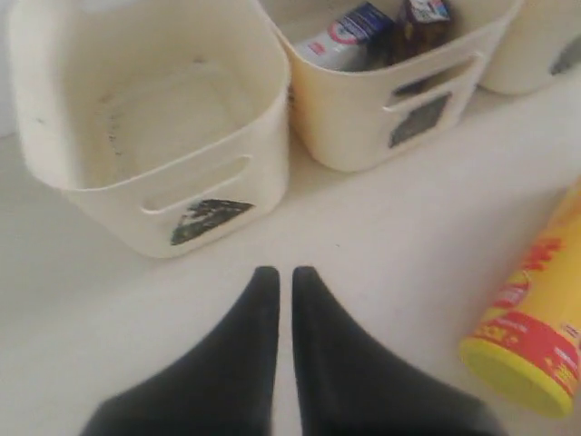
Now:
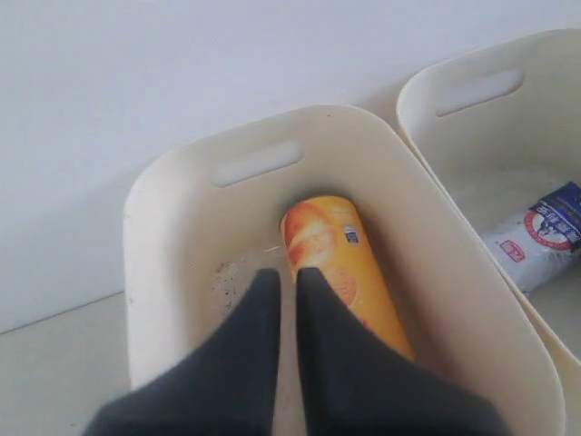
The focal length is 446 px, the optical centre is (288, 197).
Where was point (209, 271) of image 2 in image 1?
[96, 98]
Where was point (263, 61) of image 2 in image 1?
out of view
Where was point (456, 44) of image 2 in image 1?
out of view
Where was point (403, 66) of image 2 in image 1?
out of view
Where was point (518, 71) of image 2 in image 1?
out of view
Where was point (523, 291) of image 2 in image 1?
hidden
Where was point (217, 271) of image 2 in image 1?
[104, 100]
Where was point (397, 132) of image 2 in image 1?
out of view
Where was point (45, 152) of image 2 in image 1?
out of view
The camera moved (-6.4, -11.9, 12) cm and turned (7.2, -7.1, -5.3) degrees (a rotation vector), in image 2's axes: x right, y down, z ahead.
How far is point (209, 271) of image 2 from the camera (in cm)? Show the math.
Same point in image 1: (96, 98)
Lens distortion: small
With the camera's turn undone = (96, 98) rotated by (-7.2, 7.1, 5.3) degrees = (168, 145)
Disparity in y = 145 - 271 = -126 px
Pixels from centre = 145 - 197 = -52 px
Depth = (focal length × move down - pixels from centre × move ahead) / disparity = (446 × (-11.9) - (-52) × 12) / (-126) = (-5307.4 - (-624)) / (-126) = -4683.4 / (-126) = 37.2 cm
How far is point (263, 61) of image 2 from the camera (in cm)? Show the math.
Same point in image 1: out of view, so can't triangulate
Estimated depth ≈ 28.1 cm
